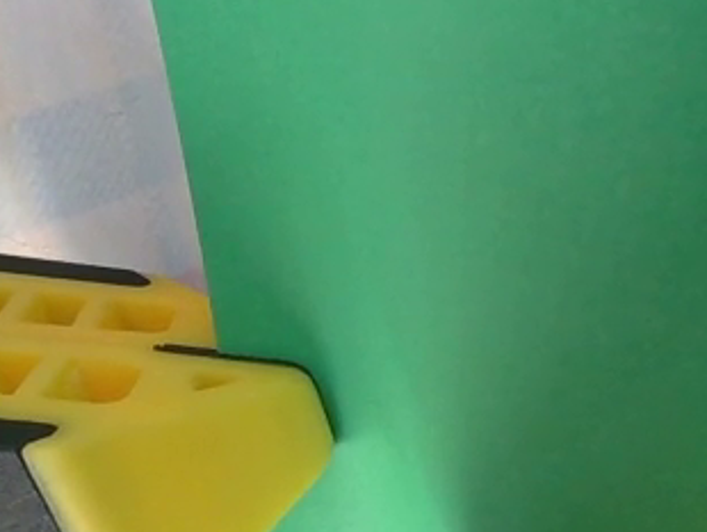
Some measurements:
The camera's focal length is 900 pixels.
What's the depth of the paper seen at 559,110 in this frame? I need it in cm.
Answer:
Maybe 7.1 cm.
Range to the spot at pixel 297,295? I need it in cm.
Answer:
It's roughly 10.9 cm from the lens.
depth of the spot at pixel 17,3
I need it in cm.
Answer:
Approximately 16.7 cm.
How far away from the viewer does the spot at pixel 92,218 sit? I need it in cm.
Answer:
Close to 18.1 cm.
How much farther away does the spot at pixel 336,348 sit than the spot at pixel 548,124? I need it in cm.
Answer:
Depth difference is 3.6 cm.
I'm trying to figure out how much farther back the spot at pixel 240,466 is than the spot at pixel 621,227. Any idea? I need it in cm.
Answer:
4.4 cm, approximately.
